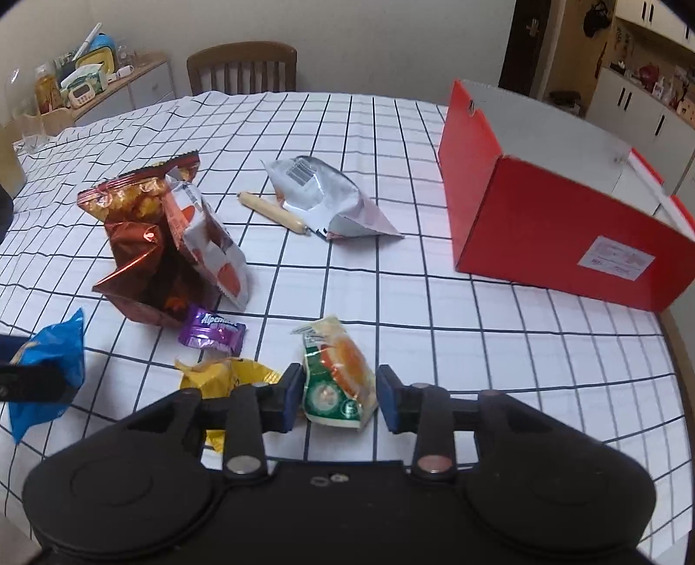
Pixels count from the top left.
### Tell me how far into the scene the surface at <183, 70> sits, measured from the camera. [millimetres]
922mm

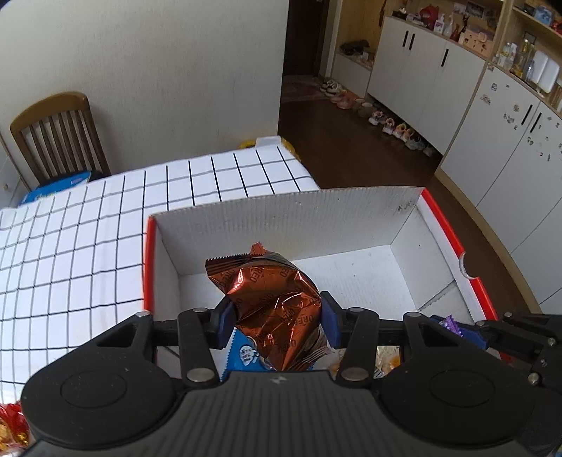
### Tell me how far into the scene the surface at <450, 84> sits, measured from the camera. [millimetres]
1255mm

